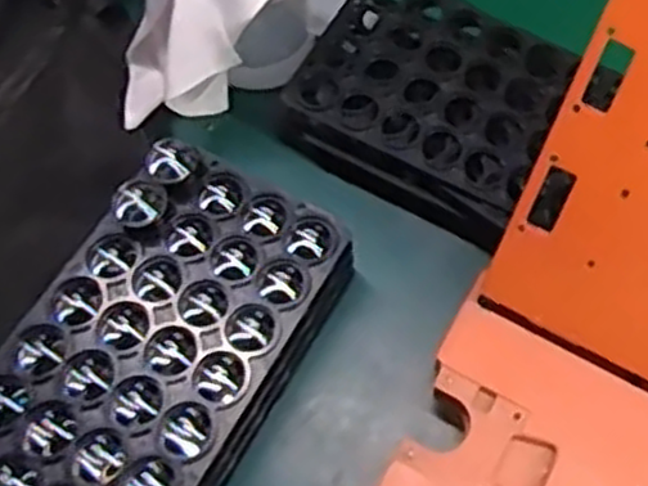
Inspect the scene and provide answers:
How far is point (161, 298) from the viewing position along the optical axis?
0.41 metres

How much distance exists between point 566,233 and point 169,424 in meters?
0.18

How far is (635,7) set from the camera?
1.099ft

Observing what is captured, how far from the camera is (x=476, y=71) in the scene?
45.9 centimetres

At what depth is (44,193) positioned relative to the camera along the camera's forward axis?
0.48 metres

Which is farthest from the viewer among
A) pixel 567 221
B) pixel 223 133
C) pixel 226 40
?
pixel 223 133

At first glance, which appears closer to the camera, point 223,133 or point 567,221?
point 567,221

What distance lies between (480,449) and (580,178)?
126 millimetres

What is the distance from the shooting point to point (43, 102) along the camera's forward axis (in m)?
0.49

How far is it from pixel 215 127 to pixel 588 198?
0.22 metres

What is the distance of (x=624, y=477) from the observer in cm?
38.6

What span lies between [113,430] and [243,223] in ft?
0.33

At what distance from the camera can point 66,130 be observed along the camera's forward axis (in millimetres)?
488

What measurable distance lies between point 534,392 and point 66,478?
19.3cm

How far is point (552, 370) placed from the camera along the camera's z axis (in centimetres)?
40.5

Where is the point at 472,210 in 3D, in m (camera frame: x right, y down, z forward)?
(0.076, -0.016, 0.447)

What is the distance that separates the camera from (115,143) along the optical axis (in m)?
0.49

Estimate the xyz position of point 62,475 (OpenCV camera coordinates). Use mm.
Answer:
(-97, 88, 389)

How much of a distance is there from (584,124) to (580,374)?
0.382 ft

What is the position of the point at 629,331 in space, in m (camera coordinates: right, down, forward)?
(0.135, 0.039, 0.385)

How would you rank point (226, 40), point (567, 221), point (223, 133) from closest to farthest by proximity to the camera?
point (567, 221)
point (226, 40)
point (223, 133)

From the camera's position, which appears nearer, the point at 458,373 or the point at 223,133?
the point at 458,373

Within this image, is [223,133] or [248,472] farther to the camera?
[223,133]
